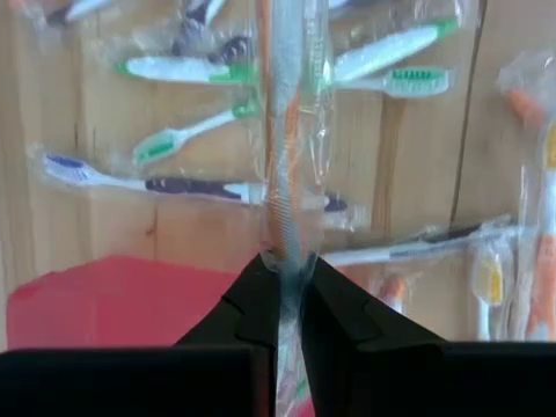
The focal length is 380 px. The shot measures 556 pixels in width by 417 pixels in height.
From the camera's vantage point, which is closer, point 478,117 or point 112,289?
point 478,117

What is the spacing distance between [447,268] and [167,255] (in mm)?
168

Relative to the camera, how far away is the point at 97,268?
0.235m

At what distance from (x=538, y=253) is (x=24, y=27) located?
0.325 meters

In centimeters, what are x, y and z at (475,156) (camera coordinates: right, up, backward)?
(10.6, 2.8, -20.9)

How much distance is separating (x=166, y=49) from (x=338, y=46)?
96mm

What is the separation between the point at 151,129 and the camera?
22.2 cm

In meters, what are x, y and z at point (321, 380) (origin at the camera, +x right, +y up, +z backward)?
(0.009, -0.035, -0.078)

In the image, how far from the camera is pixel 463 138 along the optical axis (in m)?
0.208

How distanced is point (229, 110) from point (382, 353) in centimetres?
18.3

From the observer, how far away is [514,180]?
209mm

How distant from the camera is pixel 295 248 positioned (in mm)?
93

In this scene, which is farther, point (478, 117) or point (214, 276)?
point (214, 276)

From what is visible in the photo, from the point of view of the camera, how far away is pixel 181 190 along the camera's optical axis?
0.226 metres

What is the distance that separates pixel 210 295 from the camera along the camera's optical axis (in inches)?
9.15

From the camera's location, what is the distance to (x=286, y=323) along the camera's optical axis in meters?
0.095
